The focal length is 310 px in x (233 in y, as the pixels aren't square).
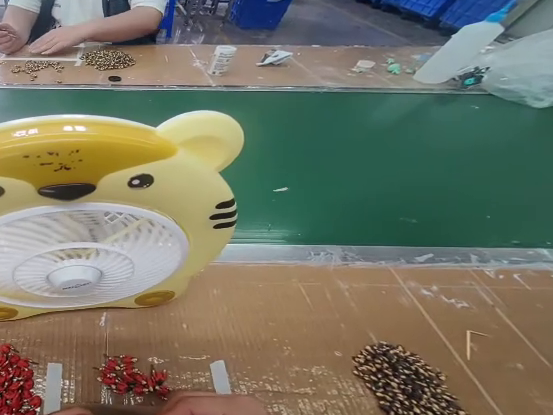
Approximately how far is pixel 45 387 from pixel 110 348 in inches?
3.21

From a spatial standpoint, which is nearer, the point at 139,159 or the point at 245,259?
the point at 139,159

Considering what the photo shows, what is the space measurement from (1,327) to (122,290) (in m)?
0.165

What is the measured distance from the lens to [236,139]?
7.83 inches

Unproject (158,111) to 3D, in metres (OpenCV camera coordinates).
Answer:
(-0.330, -0.417, 1.021)

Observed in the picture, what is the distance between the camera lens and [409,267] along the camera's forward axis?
1.906 ft

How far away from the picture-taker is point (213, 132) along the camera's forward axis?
184mm

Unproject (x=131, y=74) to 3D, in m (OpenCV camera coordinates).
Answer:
(-0.337, -0.477, 0.813)

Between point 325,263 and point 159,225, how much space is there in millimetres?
344

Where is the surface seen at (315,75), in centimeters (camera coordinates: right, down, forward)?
(8.5, -46.9, 108.1)

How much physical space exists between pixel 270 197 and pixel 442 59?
1.110 meters

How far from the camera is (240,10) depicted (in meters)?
3.580

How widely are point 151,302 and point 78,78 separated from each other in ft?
2.577

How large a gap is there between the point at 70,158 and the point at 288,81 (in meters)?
0.951

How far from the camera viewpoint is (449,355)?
1.604ft

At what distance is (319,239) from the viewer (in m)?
2.442

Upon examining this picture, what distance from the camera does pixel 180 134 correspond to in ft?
0.565

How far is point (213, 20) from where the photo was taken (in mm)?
3473

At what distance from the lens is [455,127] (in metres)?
1.476
